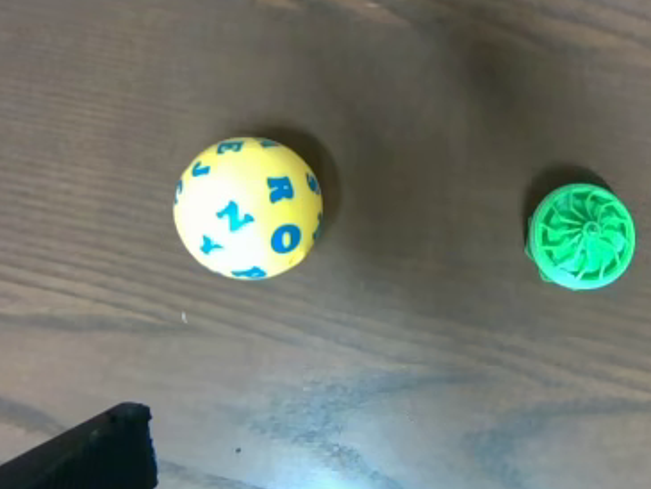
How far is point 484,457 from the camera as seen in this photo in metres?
0.28

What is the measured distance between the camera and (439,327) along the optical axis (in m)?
0.29

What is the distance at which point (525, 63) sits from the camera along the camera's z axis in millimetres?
305

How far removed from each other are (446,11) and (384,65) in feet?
0.16

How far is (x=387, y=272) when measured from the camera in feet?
0.98

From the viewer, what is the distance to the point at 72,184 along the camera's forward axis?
32.8 centimetres

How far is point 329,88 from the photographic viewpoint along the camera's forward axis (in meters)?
0.32

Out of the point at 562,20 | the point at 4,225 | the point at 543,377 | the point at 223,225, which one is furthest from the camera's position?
the point at 4,225

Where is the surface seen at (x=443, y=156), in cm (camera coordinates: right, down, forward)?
(6.3, -4.7, 30.4)

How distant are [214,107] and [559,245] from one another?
7.66 inches

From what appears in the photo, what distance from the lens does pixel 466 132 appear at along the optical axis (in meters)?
0.30

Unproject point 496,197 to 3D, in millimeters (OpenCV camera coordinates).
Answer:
(91, -25, 298)

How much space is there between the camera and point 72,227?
0.33 meters

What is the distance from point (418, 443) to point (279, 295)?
10.2 cm

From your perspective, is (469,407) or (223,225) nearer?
(223,225)

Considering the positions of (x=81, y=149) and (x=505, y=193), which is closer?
(x=505, y=193)

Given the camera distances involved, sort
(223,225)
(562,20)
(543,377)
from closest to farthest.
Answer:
(223,225) → (543,377) → (562,20)

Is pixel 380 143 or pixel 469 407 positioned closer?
pixel 469 407

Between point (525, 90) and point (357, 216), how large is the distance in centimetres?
11.5

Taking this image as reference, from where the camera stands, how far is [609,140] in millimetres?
293

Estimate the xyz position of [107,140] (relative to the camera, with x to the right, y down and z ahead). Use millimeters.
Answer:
(-114, -56, 329)

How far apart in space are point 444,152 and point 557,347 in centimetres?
11.8

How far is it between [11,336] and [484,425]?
24.3 cm
